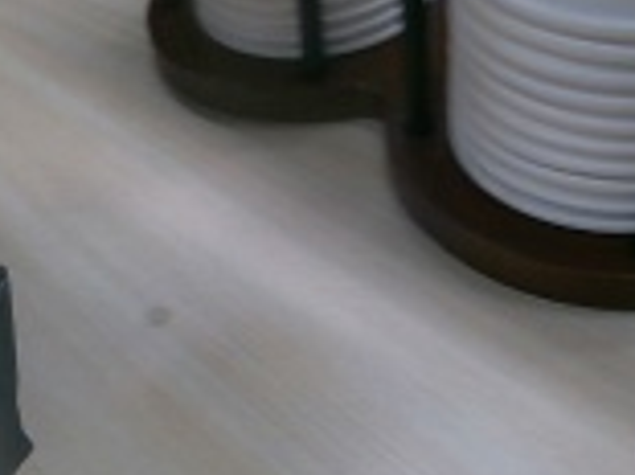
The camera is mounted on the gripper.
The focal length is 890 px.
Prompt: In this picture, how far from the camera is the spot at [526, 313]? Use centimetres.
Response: 19.8

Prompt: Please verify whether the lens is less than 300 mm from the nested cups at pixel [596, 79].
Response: yep

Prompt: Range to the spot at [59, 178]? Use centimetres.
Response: 24.5

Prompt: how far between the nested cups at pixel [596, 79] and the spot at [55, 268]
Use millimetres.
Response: 133

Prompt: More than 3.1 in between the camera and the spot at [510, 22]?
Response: yep

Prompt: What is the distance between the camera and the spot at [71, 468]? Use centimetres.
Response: 18.0

